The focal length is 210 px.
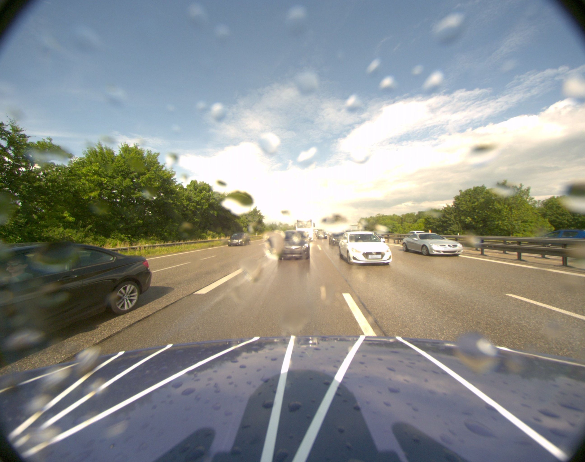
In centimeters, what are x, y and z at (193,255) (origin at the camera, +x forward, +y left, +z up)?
(1568, 762, -168)

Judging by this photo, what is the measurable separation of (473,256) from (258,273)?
12.4 metres

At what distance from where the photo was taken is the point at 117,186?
16.2 meters

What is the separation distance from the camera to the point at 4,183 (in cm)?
1118

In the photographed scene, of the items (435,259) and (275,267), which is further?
(435,259)

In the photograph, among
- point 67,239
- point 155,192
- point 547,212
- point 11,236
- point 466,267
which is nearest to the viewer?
point 466,267

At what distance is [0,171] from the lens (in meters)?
11.4

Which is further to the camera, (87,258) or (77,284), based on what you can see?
(87,258)

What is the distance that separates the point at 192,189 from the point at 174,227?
24.3 ft

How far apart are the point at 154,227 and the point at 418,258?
24.3 metres

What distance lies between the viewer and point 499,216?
3796cm

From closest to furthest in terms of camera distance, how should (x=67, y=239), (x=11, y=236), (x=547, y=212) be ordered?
(x=11, y=236), (x=67, y=239), (x=547, y=212)

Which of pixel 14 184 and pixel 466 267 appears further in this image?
pixel 14 184

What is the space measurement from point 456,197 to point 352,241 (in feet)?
178

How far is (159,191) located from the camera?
65.8ft

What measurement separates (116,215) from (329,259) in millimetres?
19602

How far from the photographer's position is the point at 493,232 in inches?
1577

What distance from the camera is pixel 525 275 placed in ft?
22.5

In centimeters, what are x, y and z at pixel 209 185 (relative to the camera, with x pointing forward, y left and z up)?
(3097, 1275, 718)

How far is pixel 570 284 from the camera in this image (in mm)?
5712

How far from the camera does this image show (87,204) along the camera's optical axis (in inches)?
600

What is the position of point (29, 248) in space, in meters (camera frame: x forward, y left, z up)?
(11.16, 14.34, -0.80)

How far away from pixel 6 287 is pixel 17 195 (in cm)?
1582
